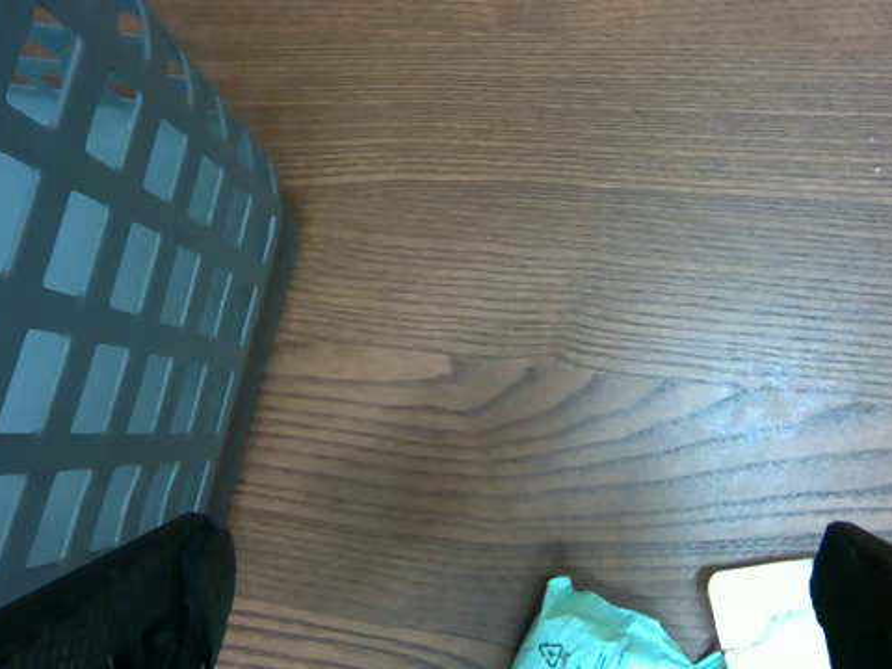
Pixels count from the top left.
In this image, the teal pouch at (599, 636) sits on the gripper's right.
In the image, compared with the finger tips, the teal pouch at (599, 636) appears lower.
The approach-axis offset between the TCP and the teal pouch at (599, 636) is 88 mm.
